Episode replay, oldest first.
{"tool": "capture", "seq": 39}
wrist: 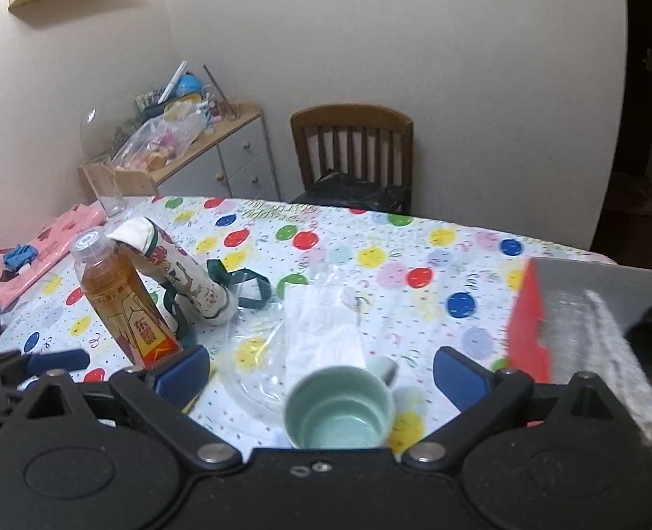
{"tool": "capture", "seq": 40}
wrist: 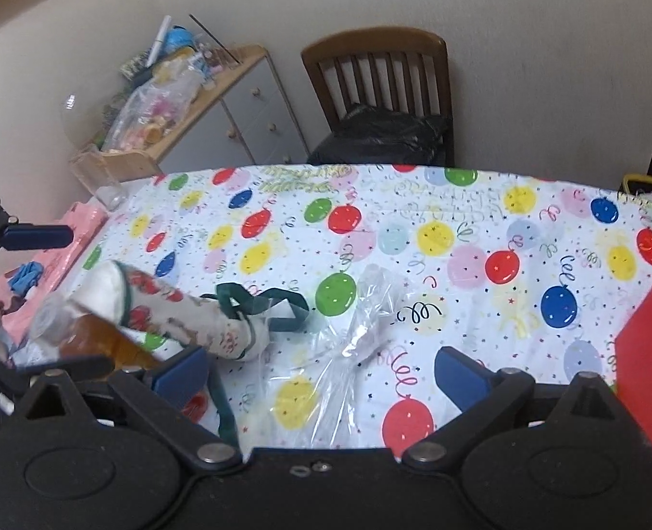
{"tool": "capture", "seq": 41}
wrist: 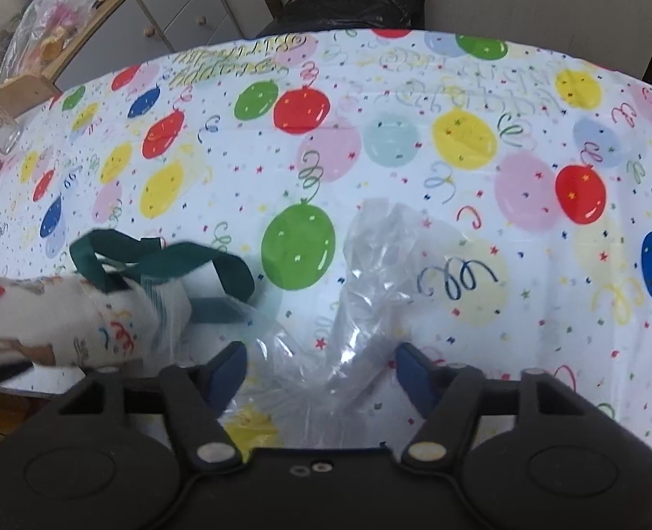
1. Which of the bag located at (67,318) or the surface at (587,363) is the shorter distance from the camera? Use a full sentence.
Of the bag located at (67,318) and the surface at (587,363), the lower depth value goes to the bag located at (67,318).
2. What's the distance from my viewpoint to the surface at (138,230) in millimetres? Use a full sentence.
From the lens, the surface at (138,230) is about 228 mm away.
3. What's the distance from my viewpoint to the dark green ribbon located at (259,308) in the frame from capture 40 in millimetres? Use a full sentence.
From the lens, the dark green ribbon located at (259,308) in the frame from capture 40 is about 301 mm away.
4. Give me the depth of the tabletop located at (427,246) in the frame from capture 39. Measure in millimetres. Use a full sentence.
The distance between the lens and the tabletop located at (427,246) in the frame from capture 39 is 499 mm.
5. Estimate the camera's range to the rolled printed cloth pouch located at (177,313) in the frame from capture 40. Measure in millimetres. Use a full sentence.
Measured from the camera, the rolled printed cloth pouch located at (177,313) in the frame from capture 40 is 243 mm away.
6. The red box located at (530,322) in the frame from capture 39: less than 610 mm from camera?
Yep.
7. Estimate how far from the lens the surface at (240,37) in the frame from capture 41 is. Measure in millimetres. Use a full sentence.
Seen from the camera, the surface at (240,37) in the frame from capture 41 lies at a depth of 880 mm.
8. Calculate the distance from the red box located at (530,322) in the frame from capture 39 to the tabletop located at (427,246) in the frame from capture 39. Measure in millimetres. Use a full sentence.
The actual distance between the red box located at (530,322) in the frame from capture 39 and the tabletop located at (427,246) in the frame from capture 39 is close to 243 mm.
